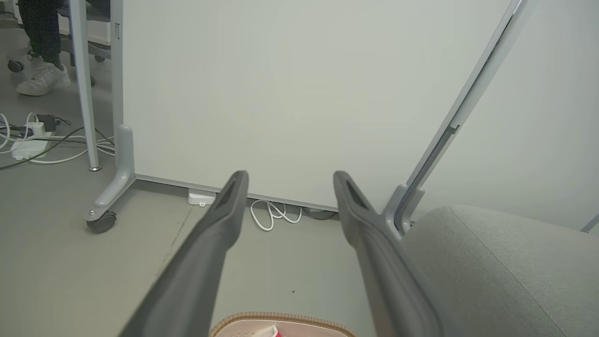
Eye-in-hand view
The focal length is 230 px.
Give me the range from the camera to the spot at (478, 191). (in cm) 91 cm.
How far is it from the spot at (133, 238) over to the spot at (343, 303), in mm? 607 mm or so.
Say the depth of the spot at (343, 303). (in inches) The camera is 25 in from the spot at (343, 303).
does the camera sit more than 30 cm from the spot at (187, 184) yes
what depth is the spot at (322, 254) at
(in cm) Looks like 76 cm.
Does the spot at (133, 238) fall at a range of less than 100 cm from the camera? yes
